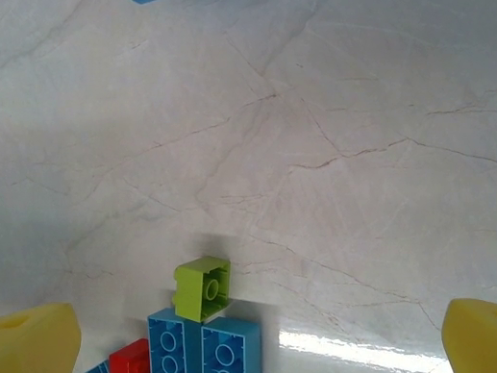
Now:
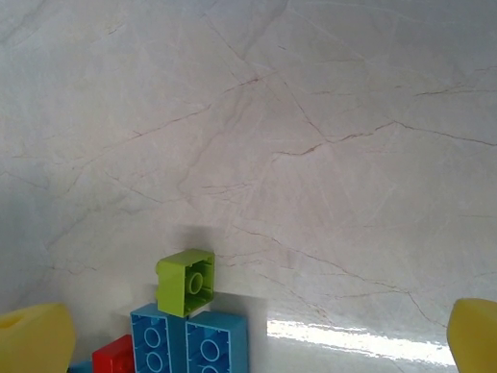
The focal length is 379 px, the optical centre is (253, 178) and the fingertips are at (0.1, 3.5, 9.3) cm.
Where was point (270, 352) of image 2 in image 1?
[283, 358]
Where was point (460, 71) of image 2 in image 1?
[471, 92]
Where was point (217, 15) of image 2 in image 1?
[238, 34]
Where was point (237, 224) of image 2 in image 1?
[253, 233]
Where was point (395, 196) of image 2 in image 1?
[407, 209]
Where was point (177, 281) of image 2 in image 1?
[195, 287]
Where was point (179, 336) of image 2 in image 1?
[195, 341]
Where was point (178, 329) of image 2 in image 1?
[194, 333]
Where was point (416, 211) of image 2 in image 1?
[427, 225]
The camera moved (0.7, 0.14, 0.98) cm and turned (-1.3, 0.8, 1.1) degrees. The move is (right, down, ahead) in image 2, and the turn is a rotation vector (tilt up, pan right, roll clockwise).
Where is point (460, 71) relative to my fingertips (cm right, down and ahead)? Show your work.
Same point in image 1: (471, 92)
Lens distortion: small
Without the rotation = (471, 92) rotated by (1.3, -0.8, -1.1) degrees = (463, 80)
Shift in y = 80 - 71 = 9 px, too small to triangulate
Estimated depth: about 17.5 cm
Right of the camera: about 9.7 cm
Down from the camera: about -5.0 cm
Offset = (right, down, depth) - fingertips = (9.7, -5.0, 17.5) - (0.1, 3.5, 9.3) = (9.6, -8.5, 8.2) cm
If I closed now, would that point be between the fingertips? no
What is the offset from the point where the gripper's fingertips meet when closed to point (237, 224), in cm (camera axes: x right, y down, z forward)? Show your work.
Same point in image 1: (253, 233)
Lens distortion: small
Without the rotation = (253, 233) rotated by (1.3, -0.8, -1.1) degrees = (249, 224)
Shift in x = 249 - 237 = 12 px
Pixels from centre = 249 - 253 = -4 px
Depth = (focal length * move right - pixels from centre * move ahead) / shift = (379 * 0.7 - (-4) * 0.98) / 12 = (265.3 - (-3.92)) / 12 = 269.22 / 12 = 22.4 cm
Right of the camera = (x - centre x) * depth / focal length = (237 - 253) * 22.4 / 379 = -0.9 cm
Down from the camera = (y - centre y) * depth / focal length = (224 - 178) * 22.4 / 379 = 2.7 cm
Offset = (right, down, depth) - fingertips = (-0.9, 2.7, 22.4) - (0.1, 3.5, 9.3) = (-1.0, -0.8, 13.1) cm
If I closed now, would that point be between the fingertips? no
